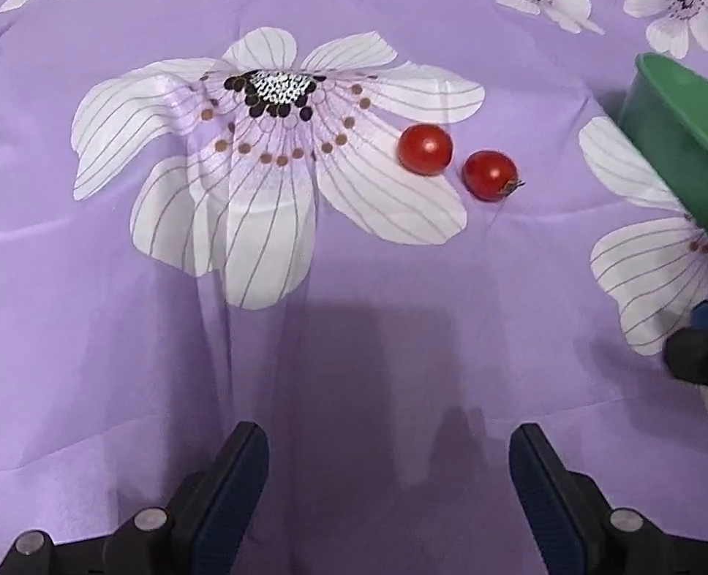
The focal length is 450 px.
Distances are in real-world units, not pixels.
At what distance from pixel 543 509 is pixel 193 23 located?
15.10 inches

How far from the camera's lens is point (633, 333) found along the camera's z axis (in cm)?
19.3

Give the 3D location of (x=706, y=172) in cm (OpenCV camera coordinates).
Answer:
(20.4, -7.3, 19.8)

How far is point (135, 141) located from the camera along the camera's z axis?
0.179 metres

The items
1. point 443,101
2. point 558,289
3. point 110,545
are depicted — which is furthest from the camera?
point 443,101

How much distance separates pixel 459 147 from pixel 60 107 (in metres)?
0.248

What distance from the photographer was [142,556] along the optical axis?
0.202ft

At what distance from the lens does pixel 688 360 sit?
123 millimetres

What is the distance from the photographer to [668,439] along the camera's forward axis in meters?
0.158

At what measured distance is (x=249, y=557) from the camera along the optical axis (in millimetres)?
116

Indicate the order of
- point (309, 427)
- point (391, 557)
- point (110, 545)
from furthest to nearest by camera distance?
point (309, 427) > point (391, 557) > point (110, 545)

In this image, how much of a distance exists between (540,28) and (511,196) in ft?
1.074

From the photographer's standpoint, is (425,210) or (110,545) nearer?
(110,545)

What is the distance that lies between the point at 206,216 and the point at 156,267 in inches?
1.76

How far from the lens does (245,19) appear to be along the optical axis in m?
0.313

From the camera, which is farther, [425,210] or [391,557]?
[425,210]

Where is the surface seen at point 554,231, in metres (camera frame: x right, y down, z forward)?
(0.108, -0.032, 0.226)

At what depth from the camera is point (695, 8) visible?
19.48 inches

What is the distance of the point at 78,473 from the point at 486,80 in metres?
0.307

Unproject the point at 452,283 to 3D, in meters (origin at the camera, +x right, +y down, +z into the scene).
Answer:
(0.043, -0.002, 0.195)

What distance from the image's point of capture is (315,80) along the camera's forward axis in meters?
0.221

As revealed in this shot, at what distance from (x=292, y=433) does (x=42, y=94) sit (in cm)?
27.4

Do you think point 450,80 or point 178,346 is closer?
point 178,346
